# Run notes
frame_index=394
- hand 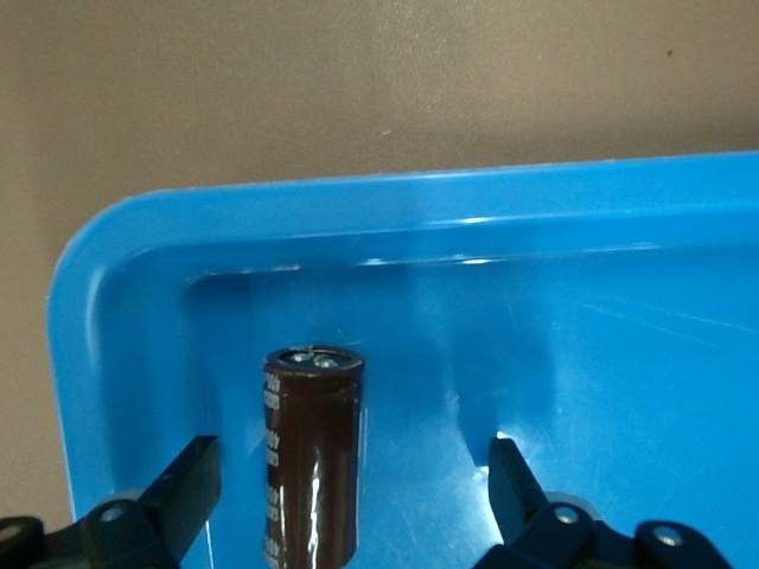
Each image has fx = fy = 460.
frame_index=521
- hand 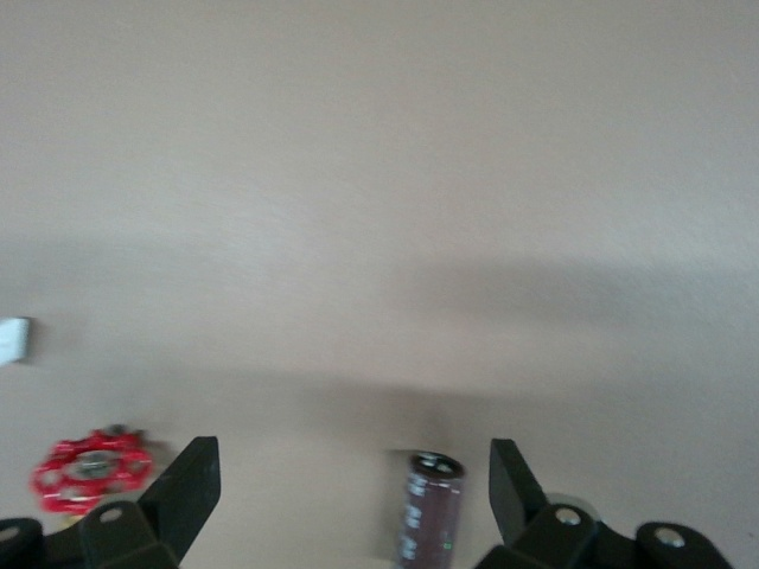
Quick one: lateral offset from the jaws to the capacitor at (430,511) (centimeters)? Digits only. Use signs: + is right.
3.4

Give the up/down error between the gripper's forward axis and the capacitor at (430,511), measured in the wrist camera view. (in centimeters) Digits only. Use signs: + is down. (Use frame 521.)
5.5

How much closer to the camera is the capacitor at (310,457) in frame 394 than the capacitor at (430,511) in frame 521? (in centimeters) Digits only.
10.3

